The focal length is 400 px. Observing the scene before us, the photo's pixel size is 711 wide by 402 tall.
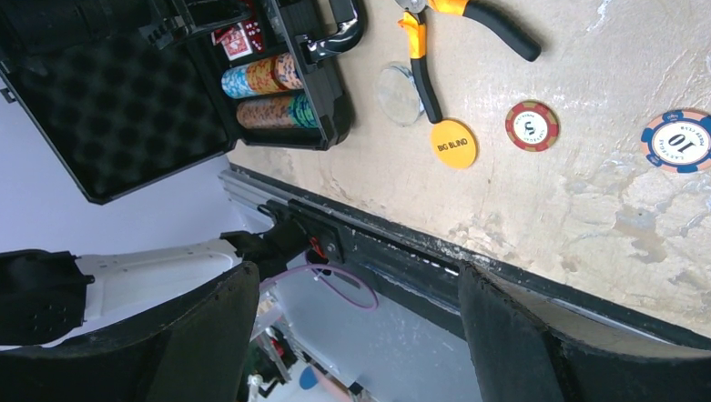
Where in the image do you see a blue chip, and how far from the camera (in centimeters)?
(684, 142), 22.7 centimeters

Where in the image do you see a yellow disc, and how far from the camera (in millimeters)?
(453, 144), 354 millimeters

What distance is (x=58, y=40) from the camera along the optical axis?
1.070 feet

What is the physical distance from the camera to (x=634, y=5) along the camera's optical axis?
0.212 metres

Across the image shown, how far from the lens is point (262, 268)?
590mm

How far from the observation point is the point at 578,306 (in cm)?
35.0

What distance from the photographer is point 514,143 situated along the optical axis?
0.310 meters

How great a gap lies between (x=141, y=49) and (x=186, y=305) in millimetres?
526

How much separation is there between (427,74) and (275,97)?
210mm

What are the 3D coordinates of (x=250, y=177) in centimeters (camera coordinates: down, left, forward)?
(-4.6, 20.7, 78.5)

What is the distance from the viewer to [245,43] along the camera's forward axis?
475 mm

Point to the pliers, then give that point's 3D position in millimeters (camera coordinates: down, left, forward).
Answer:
(493, 22), at (-119, -92, 260)

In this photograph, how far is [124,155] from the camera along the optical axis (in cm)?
54.0

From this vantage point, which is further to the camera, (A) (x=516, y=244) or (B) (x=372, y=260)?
(B) (x=372, y=260)

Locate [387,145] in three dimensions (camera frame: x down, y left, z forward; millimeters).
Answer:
(-59, -34, 425)

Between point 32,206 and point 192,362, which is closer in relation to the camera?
point 192,362

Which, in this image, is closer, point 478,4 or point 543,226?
point 478,4

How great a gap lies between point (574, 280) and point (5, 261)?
0.556 metres

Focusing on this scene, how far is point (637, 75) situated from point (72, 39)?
1.384ft

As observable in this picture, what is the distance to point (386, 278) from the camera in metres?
0.565
